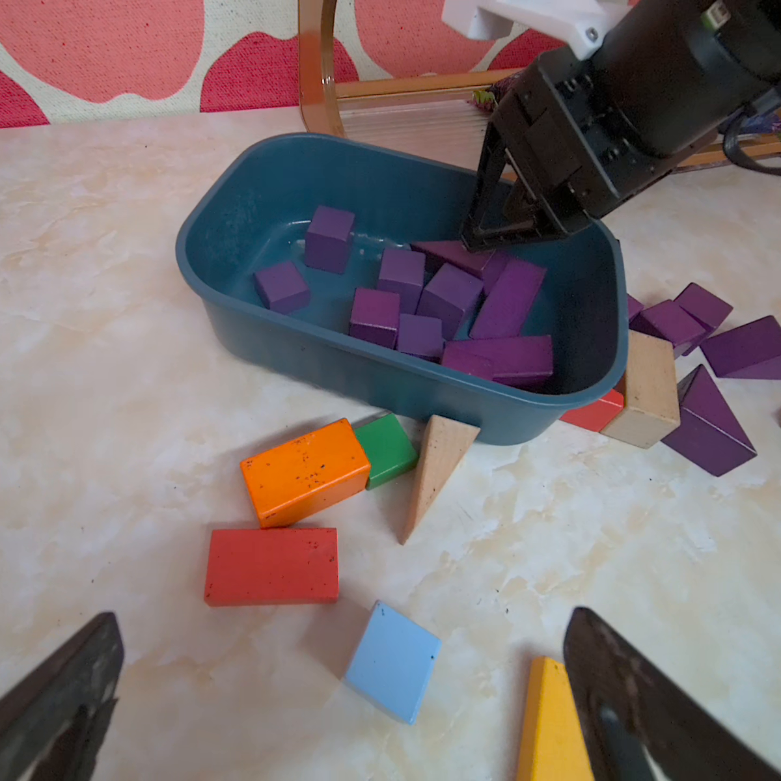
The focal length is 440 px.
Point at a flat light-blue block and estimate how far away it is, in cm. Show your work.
Position in the image: (394, 662)
Edge pixels: (358, 647), (430, 678)
Apparent size = √((430 − 358)² + (678 − 647)²) = 78 px
Real size ≈ 2.9 cm
Depth = focal length × real size / apparent size = 440 × 2.9 / 78 = 16.4 cm
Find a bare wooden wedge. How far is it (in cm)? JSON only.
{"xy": [435, 466], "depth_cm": 21.5}
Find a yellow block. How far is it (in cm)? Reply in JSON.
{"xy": [549, 724], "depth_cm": 17.3}
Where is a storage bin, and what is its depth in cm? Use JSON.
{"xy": [364, 383], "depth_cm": 23.8}
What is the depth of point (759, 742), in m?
0.188
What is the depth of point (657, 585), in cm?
22.1
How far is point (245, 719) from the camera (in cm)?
18.1
